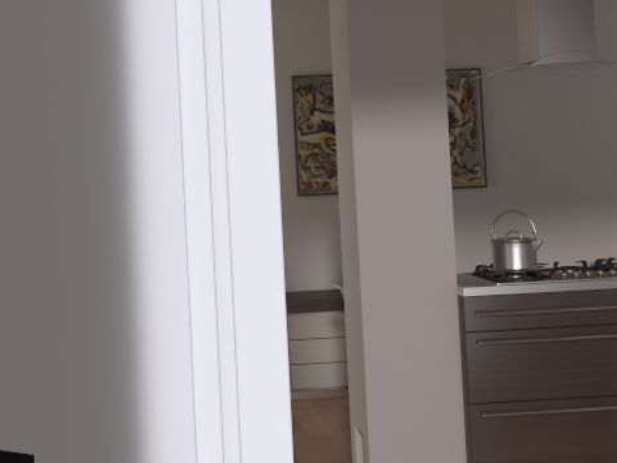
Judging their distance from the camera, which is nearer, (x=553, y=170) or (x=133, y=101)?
(x=133, y=101)

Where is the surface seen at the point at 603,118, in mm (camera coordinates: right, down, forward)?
(1982, -775, 8011)

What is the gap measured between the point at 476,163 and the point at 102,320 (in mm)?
6788

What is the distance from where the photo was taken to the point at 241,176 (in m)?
1.30

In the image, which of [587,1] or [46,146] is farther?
[587,1]

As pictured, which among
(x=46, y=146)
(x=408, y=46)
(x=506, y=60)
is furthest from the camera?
(x=506, y=60)

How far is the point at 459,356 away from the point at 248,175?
12.2 feet

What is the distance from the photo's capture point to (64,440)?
1251 mm

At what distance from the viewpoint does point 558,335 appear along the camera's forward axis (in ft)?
16.0

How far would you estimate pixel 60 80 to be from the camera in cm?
123

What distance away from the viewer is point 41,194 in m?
1.23

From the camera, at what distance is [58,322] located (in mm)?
1243

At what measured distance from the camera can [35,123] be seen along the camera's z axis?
1230mm

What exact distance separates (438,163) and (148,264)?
3669mm

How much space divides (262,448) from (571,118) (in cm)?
699

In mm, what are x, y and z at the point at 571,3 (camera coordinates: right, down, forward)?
(1113, -970, 4969)

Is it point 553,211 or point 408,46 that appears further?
point 553,211

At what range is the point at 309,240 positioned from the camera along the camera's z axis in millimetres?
7754

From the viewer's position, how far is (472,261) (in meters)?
7.92

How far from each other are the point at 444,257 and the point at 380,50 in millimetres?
893

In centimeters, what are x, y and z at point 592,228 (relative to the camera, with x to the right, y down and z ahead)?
(190, -3, 804)

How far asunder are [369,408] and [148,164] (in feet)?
12.1

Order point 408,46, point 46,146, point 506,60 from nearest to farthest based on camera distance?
point 46,146 < point 408,46 < point 506,60
